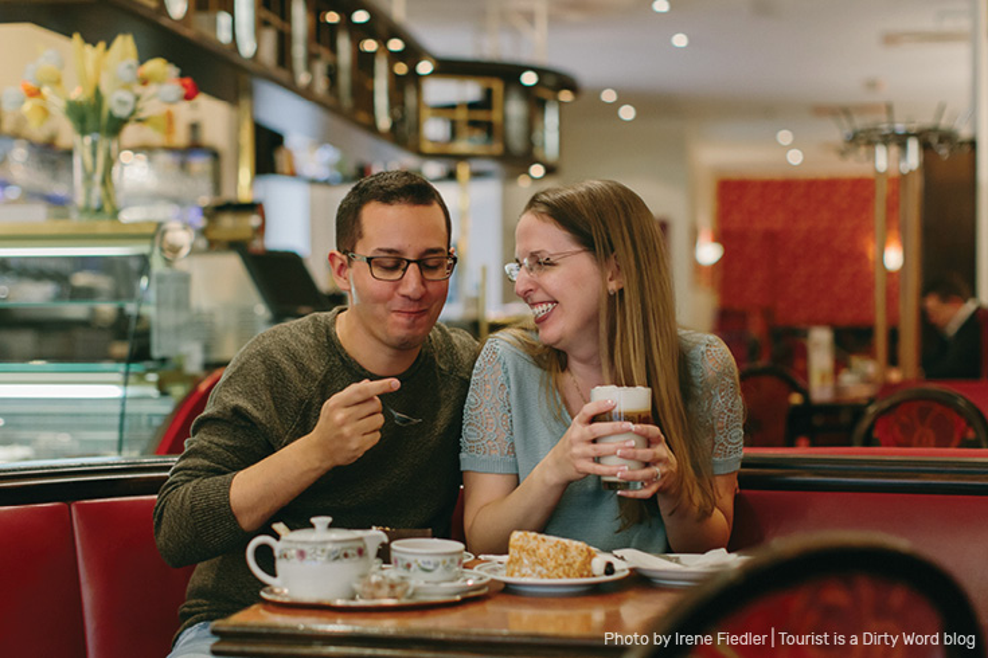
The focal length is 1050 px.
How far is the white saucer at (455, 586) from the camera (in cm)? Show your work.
Edge pixels: (413, 590), (491, 577)
Actual size ≈ 10.2 cm
Apparent size = sqrt((491 - 413)^2 + (590 - 577)^2) = 79 px
Distance = focal length * actual size / apparent size = 1050 * 10.2 / 79 = 135.6 cm
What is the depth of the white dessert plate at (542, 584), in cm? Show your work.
Edge pixels: (473, 569), (630, 575)
Actual size ≈ 20.7 cm
Apparent size = sqrt((630 - 473)^2 + (575 - 569)^2) = 157 px
Distance = focal length * actual size / apparent size = 1050 * 20.7 / 157 = 138.4 cm
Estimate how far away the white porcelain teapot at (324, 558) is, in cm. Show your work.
Edge pixels: (250, 540), (368, 573)
Actual size ≈ 15.5 cm
Apparent size = sqrt((368 - 250)^2 + (573 - 540)^2) = 123 px
Distance = focal length * actual size / apparent size = 1050 * 15.5 / 123 = 132.3 cm
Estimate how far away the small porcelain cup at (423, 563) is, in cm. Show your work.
Edge pixels: (390, 559), (464, 559)
Actual size ≈ 9.6 cm
Apparent size = 464 - 390 = 74 px
Distance = focal length * actual size / apparent size = 1050 * 9.6 / 74 = 136.2 cm
